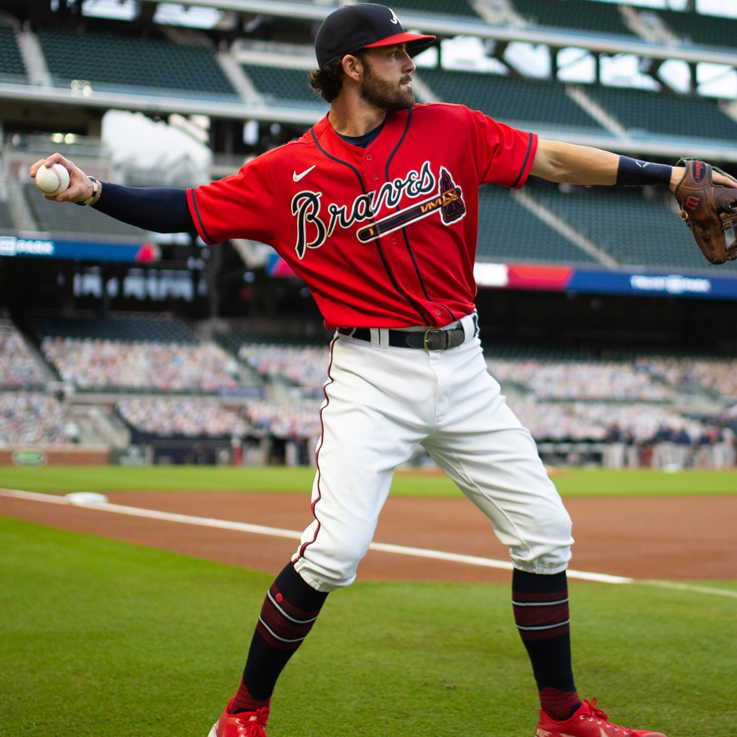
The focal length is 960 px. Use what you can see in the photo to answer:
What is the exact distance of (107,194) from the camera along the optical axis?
3033mm

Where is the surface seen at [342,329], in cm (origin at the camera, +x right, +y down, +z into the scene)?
(-9, -13, 311)

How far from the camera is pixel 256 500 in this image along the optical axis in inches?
516

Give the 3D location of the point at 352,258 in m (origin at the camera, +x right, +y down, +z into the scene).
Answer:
(-0.05, -0.35, 3.03)

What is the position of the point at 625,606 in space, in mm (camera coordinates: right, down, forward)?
(1436, 1329, 5326)

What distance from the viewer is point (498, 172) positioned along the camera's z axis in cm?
316

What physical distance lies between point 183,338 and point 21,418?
24.3 feet

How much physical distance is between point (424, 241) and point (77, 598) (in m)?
3.36

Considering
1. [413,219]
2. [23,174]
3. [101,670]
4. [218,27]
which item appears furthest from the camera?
[218,27]

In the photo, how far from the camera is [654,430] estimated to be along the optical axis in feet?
85.4

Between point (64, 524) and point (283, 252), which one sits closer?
point (283, 252)

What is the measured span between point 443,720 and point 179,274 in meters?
29.9

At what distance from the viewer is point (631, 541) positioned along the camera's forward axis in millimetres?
8829

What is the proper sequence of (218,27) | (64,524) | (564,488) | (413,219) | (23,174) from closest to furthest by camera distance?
(413,219) < (64,524) < (564,488) < (23,174) < (218,27)

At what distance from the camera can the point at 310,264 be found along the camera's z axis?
3.13m

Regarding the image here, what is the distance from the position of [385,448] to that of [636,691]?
1497mm

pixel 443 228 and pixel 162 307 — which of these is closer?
pixel 443 228

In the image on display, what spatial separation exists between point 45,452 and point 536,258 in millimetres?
16088

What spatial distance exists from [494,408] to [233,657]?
1.79 m

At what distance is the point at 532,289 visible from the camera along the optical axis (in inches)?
1227

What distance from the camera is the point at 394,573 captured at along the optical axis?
21.7 feet

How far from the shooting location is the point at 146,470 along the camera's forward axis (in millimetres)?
20381

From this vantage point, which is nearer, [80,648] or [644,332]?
[80,648]
